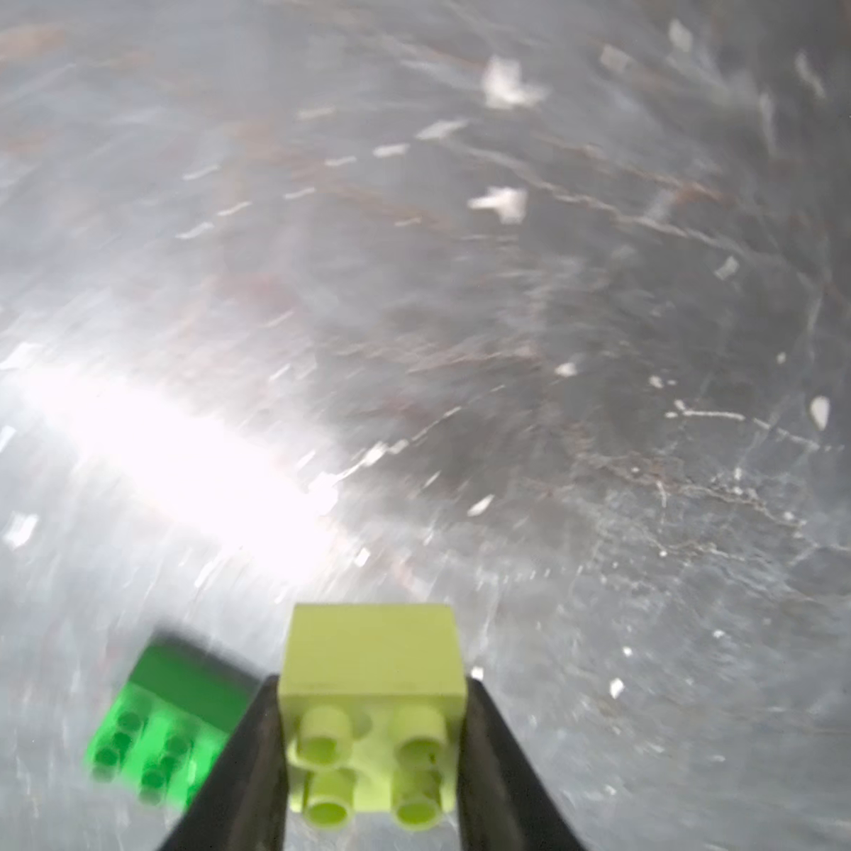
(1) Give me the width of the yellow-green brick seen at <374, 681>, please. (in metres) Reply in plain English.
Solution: The yellow-green brick seen at <374, 681> measures 0.030 m across.
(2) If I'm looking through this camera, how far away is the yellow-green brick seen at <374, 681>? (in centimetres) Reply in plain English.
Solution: The distance between the lens and the yellow-green brick seen at <374, 681> is 8.1 cm.
